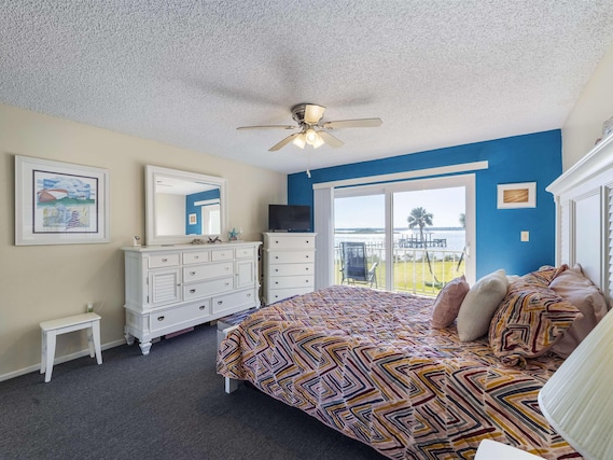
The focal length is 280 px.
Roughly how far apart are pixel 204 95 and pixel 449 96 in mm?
1940

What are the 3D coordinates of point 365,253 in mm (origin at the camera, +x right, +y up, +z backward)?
(998, -396, -4599)

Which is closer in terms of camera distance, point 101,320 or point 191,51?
point 191,51

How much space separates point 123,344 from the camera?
10.3ft

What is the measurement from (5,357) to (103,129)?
2251 millimetres

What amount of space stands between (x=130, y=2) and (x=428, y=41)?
1525mm

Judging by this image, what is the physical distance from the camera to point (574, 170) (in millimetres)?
1564

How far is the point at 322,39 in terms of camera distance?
5.05 feet

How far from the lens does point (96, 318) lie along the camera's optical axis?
8.68ft

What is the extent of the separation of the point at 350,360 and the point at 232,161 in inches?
138

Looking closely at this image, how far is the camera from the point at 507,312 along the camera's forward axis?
4.62 feet

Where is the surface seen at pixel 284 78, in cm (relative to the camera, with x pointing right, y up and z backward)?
(-14, 105, -192)

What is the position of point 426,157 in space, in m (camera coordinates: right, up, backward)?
(1.63, 0.98, -3.72)

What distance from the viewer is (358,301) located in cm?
249

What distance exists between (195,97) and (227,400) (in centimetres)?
235

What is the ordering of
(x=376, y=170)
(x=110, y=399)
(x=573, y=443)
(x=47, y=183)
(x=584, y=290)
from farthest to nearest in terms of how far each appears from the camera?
1. (x=376, y=170)
2. (x=47, y=183)
3. (x=110, y=399)
4. (x=584, y=290)
5. (x=573, y=443)

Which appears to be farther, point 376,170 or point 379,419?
point 376,170

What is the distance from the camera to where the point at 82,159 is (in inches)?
112

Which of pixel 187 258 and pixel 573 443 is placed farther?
pixel 187 258

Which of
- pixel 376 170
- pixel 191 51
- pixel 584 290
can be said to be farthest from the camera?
pixel 376 170

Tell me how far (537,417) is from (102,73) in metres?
3.04

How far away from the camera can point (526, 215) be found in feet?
10.1

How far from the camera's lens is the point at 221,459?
1548 millimetres
